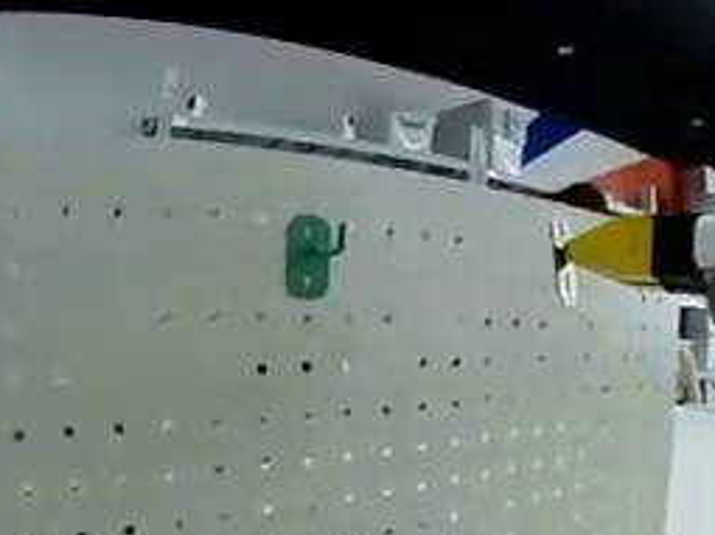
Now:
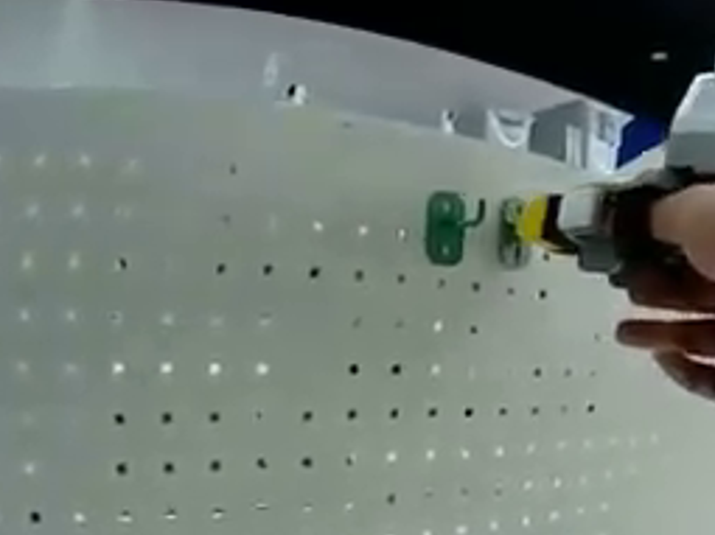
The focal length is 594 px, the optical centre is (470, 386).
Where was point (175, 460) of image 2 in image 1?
[86, 529]
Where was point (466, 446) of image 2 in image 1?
[392, 483]
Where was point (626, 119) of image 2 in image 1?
[532, 115]
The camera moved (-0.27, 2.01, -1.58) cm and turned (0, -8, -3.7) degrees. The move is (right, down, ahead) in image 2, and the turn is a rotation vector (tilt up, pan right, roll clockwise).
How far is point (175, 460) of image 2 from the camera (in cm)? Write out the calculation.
Same point in image 1: (86, 529)
Lens distortion: too large to triangulate
Estimated depth ≈ 27.9 cm
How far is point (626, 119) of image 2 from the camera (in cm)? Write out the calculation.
Same point in image 1: (532, 115)
Lens distortion: too large to triangulate
Estimated depth ≈ 367.4 cm
